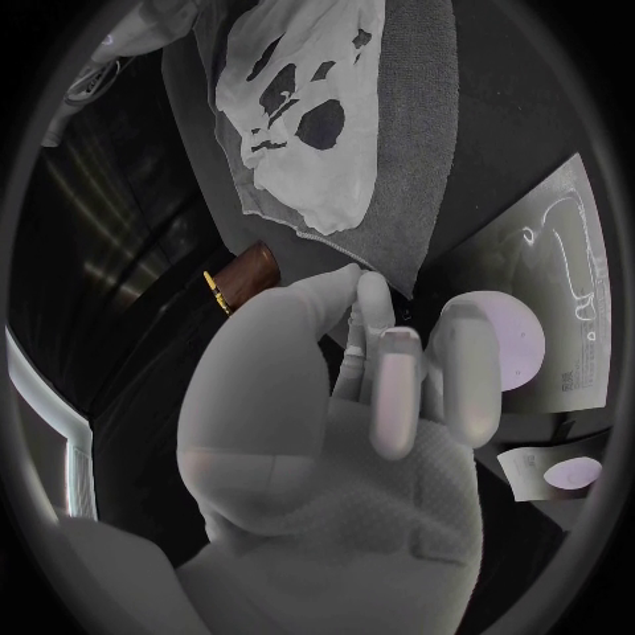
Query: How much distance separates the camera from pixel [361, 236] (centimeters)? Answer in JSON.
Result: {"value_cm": 14.7}
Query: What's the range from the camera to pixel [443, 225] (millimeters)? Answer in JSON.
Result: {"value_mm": 87}
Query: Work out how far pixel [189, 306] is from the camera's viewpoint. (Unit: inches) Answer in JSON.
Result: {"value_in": 39.4}
